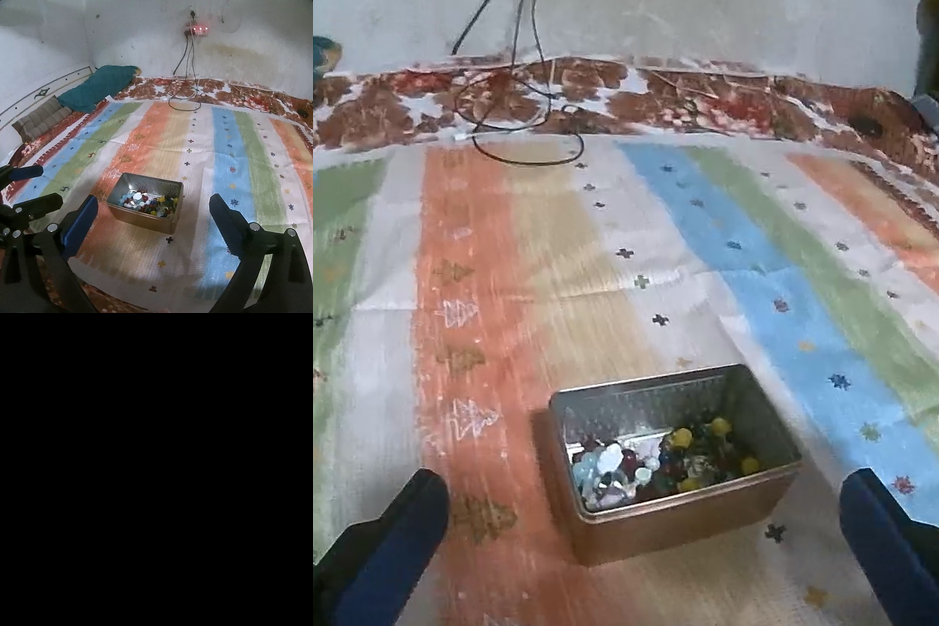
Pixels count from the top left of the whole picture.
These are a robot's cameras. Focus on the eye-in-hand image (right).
To fit around the open metal tin at [761, 491], the fingers should spread 111 millimetres.
The real-world length of the open metal tin at [761, 491] comes to approximately 165 millimetres.
When the striped cloth at [508, 310] and the open metal tin at [761, 491] are compared by distance to the camera, the closer is the open metal tin.
